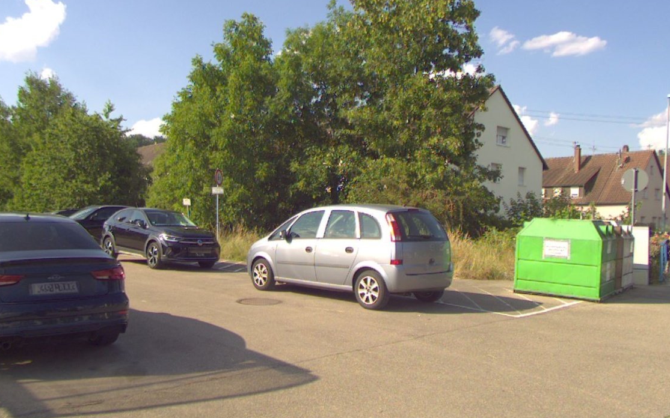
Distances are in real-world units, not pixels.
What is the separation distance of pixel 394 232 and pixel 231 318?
2.84 metres

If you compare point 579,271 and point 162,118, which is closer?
point 579,271

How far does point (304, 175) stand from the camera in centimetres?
2707

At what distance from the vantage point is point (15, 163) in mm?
43180

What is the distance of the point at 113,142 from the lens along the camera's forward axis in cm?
4123

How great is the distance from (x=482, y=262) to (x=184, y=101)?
1696 centimetres

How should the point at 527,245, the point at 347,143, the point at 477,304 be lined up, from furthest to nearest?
the point at 347,143
the point at 527,245
the point at 477,304

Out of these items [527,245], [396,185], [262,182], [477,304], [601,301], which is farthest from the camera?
[262,182]

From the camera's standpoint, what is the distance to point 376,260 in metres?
9.22

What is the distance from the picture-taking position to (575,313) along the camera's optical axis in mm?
9779

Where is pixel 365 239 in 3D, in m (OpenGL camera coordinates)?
(0.45, -0.46, -9.48)

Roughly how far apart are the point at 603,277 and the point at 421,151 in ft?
40.6

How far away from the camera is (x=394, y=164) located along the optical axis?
23023 mm

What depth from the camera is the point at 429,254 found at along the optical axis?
942 cm

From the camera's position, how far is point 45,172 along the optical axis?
41.2 metres

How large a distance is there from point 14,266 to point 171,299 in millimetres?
4304

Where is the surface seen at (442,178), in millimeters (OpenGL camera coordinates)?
(4160, 1146, -24264)

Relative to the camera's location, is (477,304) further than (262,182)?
No

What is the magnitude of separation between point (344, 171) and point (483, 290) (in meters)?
15.3

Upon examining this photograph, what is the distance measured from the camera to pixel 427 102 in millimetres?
26573

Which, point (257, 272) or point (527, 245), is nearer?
point (257, 272)

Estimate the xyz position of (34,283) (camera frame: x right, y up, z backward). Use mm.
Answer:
(-2716, -649, -5097)

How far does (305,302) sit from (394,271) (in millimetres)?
1492
